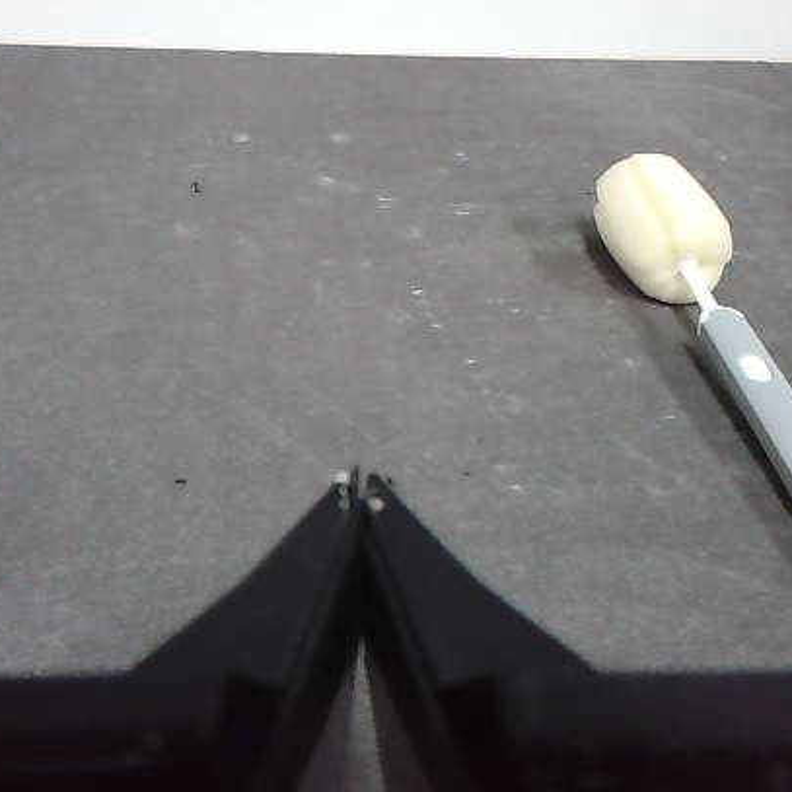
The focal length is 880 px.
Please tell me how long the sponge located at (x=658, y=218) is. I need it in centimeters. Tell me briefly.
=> At its longest, the sponge located at (x=658, y=218) measures roughly 7.7 cm.
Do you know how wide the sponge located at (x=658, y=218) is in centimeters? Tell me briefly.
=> The breadth of the sponge located at (x=658, y=218) is about 5.0 cm.
